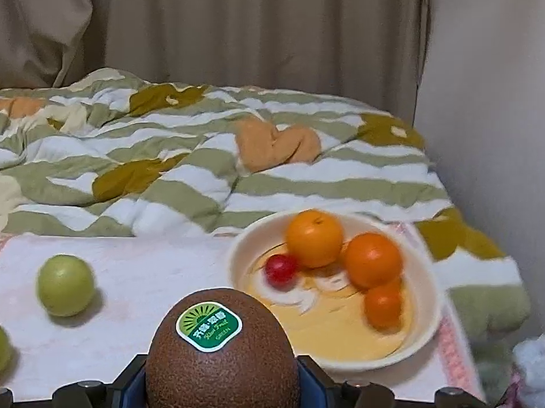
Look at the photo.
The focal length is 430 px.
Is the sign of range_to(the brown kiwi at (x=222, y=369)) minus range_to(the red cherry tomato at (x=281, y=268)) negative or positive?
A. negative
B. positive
A
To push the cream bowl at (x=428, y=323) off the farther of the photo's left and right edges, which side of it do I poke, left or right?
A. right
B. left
A
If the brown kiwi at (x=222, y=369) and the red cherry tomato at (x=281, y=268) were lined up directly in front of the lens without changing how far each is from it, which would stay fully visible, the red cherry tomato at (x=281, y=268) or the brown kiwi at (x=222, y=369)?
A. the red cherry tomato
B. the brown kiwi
B
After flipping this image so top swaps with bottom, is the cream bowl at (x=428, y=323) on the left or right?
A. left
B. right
B
